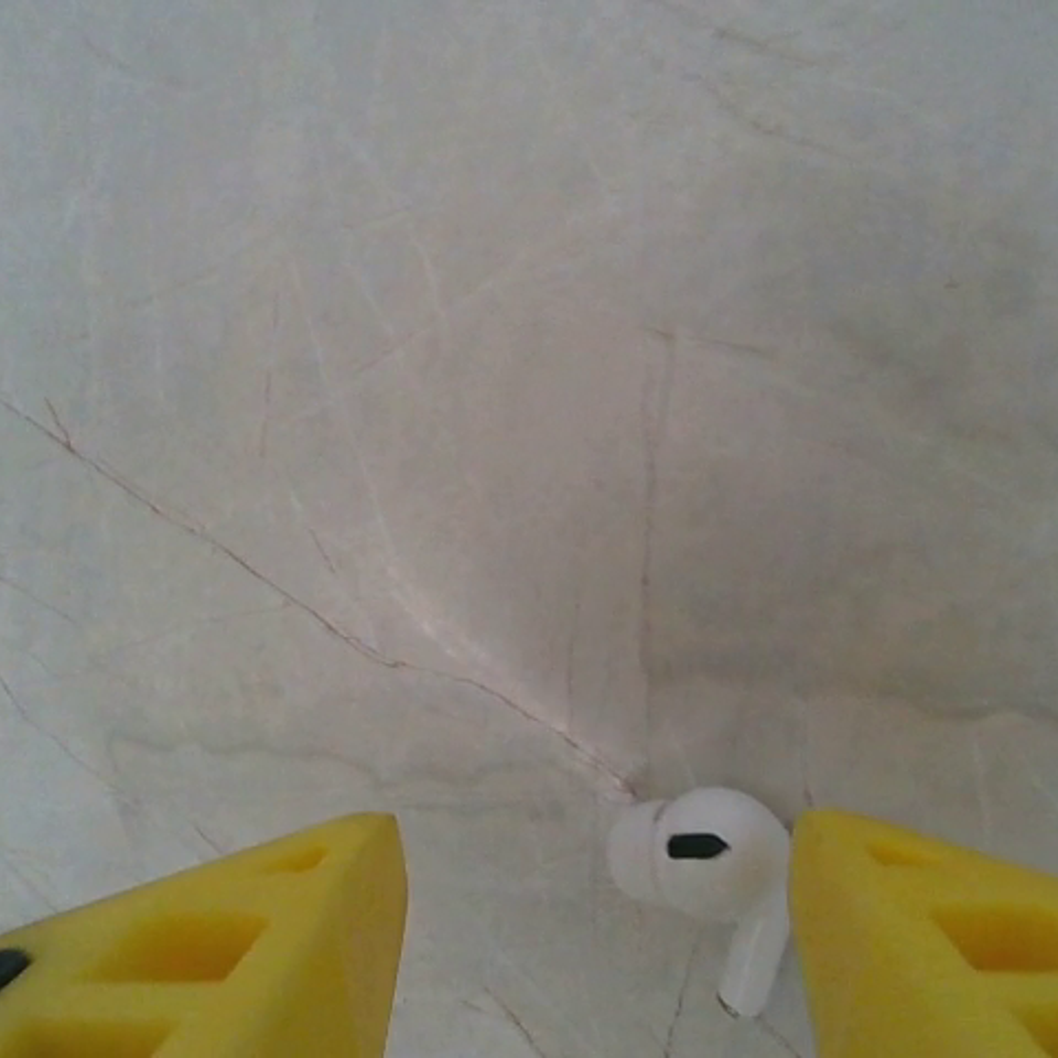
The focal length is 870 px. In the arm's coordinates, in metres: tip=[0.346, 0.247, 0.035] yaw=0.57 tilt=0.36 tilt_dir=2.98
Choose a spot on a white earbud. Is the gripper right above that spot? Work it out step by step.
White earbud: pixel (697, 858)
Going straight down, the gripper lands at: (638, 765)
Gap right in the picture ≈ 0.010 m
Gap up in the picture ≈ -0.005 m
Picture right, in the arm's axes = (cos(yaw), sin(yaw)) = (cos(0.57), sin(0.57)) = (0.842, 0.540)
Picture up, in the arm's axes = (-sin(yaw), cos(yaw)) = (-0.540, 0.842)
Move = gap right × picture right + gap up × picture up = 0.010 × (0.842, 0.540) + (-0.005) × (-0.540, 0.842) = (0.011, 0.001) m
New position = tip + move = (0.346, 0.247) + (0.011, 0.001) = (0.357, 0.248) m
Distance to move = √(0.011² + 0.001²) = 0.011 m
Lined up (within 0.02 m)? 0.011 < 0.02, so yes
